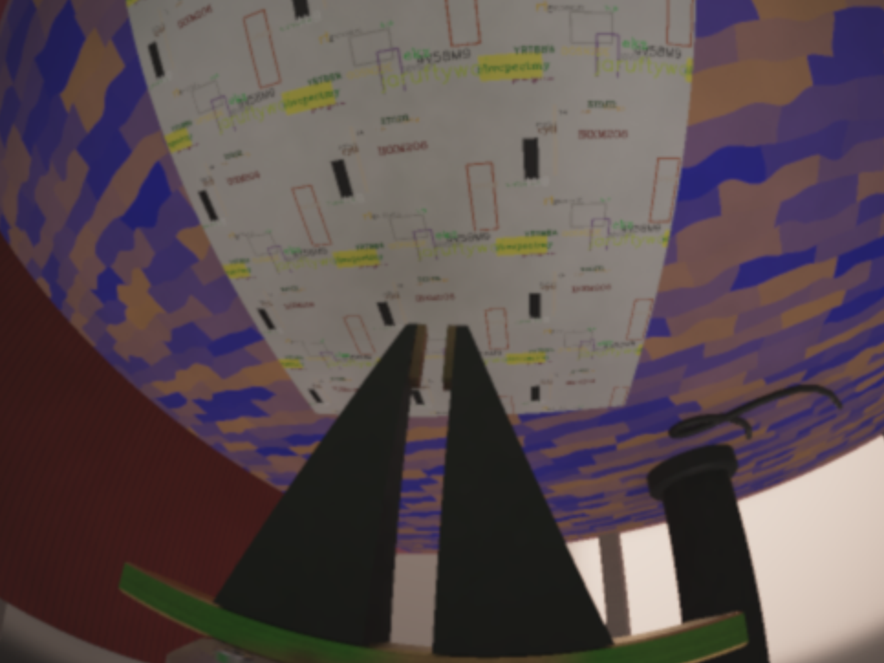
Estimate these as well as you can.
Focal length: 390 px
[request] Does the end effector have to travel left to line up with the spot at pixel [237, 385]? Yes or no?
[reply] yes
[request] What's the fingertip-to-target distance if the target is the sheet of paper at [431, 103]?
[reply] 7.8 centimeters
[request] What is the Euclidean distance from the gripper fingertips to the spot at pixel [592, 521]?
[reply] 44.8 centimeters
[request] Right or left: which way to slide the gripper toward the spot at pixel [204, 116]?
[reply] left
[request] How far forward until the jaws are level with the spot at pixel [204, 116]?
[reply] 7.2 centimeters
